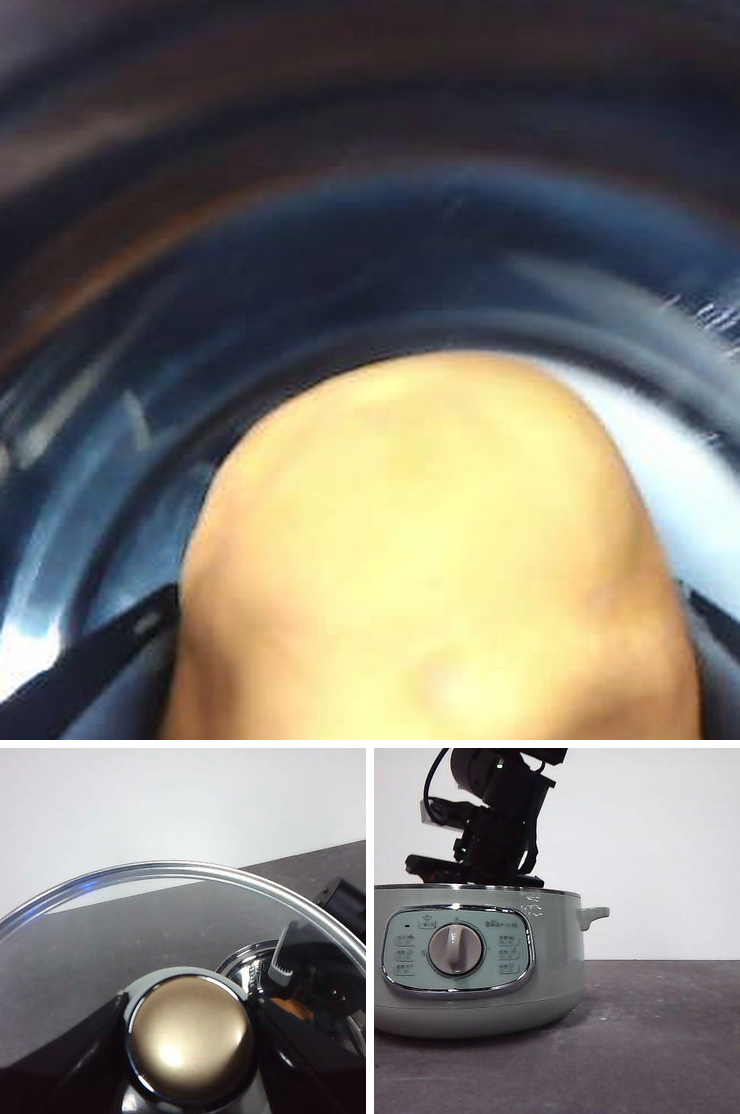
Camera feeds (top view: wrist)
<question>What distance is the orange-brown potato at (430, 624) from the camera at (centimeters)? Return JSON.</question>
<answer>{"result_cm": 8.9}</answer>
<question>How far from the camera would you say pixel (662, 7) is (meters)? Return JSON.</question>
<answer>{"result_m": 0.134}</answer>
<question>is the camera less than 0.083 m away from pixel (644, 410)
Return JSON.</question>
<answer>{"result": false}</answer>
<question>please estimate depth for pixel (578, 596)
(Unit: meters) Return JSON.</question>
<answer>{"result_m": 0.093}</answer>
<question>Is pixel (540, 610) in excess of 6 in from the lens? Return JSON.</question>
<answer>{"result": false}</answer>
